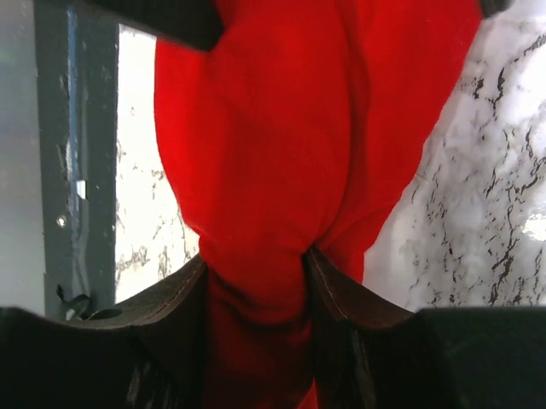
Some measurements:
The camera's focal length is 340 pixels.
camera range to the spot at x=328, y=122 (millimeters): 104
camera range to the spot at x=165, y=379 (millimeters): 73
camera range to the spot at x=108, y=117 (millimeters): 253
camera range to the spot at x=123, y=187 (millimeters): 254
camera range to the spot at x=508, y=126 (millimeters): 116
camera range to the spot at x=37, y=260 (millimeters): 359
